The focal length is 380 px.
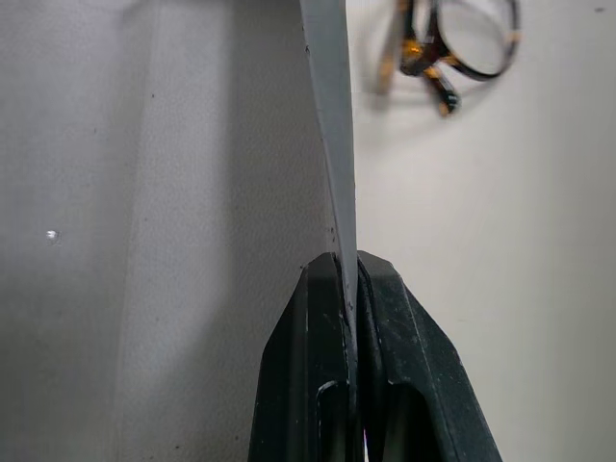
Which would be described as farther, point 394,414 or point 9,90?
point 9,90

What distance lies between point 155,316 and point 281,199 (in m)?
0.05

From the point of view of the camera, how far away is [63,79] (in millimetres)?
116

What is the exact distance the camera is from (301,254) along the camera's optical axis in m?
0.10

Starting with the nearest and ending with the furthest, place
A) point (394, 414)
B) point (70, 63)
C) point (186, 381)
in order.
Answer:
point (394, 414) < point (186, 381) < point (70, 63)

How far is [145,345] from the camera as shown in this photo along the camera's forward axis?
0.315 ft

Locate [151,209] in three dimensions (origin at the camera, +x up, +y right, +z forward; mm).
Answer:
(7, -44, 107)

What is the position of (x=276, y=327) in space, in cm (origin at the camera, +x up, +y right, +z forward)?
(-1.7, -0.6, 7.0)

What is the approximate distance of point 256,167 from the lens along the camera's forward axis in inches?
4.41

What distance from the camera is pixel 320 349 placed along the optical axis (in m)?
0.06

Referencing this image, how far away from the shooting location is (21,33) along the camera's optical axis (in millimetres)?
118

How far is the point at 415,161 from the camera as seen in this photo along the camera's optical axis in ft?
0.46

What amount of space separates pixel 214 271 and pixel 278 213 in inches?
0.95

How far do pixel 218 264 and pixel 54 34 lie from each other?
0.09m

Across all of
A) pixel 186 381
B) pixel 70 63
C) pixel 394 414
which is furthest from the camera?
pixel 70 63

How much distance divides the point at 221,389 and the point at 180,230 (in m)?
0.04

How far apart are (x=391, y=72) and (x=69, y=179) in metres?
0.12

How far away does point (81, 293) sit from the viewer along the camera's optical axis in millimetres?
100

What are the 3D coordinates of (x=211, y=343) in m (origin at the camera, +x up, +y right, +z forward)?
(-0.028, -0.025, 0.096)

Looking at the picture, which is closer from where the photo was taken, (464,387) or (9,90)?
(464,387)

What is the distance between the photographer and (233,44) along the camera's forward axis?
123mm

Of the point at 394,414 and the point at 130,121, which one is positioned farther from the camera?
the point at 130,121

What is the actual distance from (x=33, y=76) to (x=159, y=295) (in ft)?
0.27
